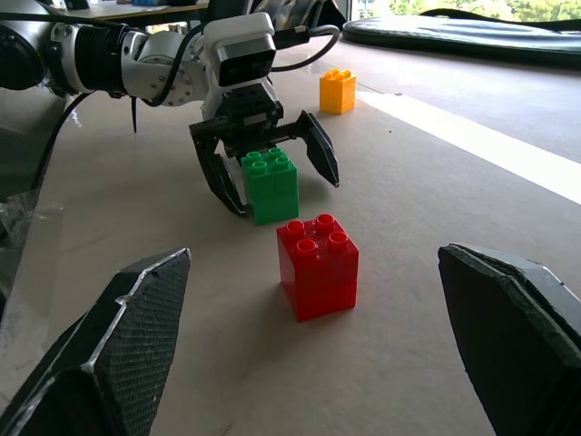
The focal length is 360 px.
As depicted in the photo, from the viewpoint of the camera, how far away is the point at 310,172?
30.7cm

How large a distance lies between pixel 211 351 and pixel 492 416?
0.12 meters

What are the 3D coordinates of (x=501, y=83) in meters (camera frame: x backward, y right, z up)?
(-0.471, 0.283, 0.175)

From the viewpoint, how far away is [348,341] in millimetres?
171

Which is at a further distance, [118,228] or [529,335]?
[118,228]

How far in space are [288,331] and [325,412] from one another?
1.67 inches

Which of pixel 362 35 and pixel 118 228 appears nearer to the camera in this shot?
pixel 118 228

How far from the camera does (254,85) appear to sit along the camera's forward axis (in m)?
0.29

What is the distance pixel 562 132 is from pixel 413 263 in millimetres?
251

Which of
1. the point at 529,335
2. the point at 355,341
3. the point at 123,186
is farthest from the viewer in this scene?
the point at 123,186

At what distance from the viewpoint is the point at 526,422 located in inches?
2.54

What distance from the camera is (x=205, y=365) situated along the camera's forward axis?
164 millimetres

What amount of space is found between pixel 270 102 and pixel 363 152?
98mm

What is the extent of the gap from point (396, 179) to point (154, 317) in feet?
0.80

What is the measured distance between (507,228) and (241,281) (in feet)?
0.56

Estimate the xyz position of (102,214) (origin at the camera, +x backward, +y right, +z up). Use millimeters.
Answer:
(-266, -134, 2)

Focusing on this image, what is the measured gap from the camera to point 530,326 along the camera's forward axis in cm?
6.2

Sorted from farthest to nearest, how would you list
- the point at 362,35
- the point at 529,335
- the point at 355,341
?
the point at 362,35
the point at 355,341
the point at 529,335

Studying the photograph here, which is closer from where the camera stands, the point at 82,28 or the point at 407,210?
the point at 407,210

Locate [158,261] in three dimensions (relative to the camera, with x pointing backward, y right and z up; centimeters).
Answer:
(-8.8, -3.1, -1.1)

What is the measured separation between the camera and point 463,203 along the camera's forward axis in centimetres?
25.4

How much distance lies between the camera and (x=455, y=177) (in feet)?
0.93

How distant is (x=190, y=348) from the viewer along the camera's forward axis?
0.563ft
